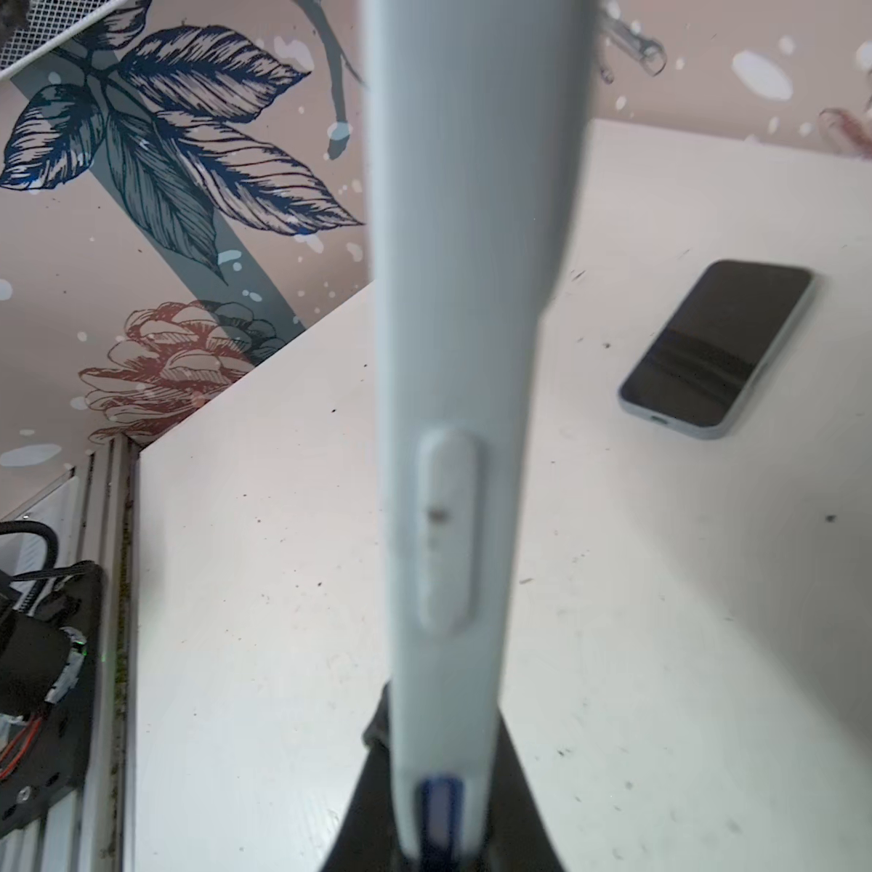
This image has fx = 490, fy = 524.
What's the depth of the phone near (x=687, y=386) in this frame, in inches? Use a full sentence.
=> Along the camera's viewing axis, the phone near (x=687, y=386) is 12.8 inches out.
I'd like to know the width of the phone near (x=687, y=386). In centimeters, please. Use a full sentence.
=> To fit around the phone near (x=687, y=386), the fingers should spread 7.2 centimeters.
